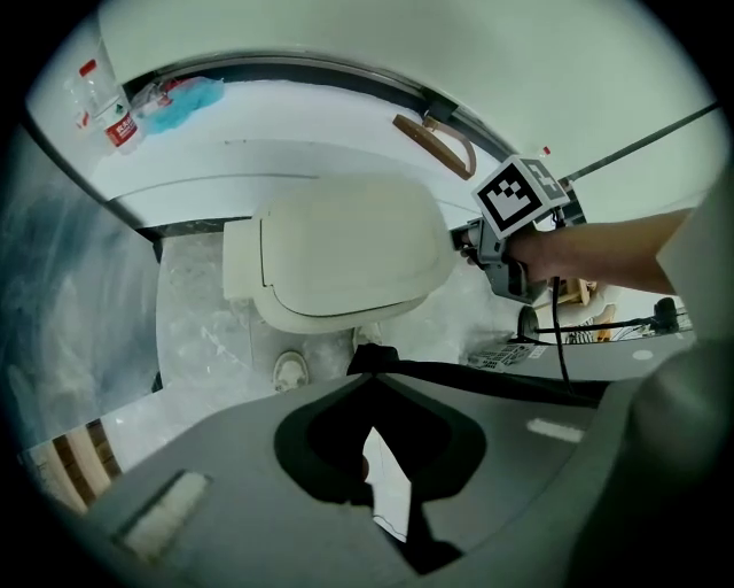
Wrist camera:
the surface at (509, 280) distance from viewpoint: 18.7 cm
the surface at (297, 164) depth from viewpoint: 31.0 cm
the surface at (273, 385) observed depth: 49.6 cm
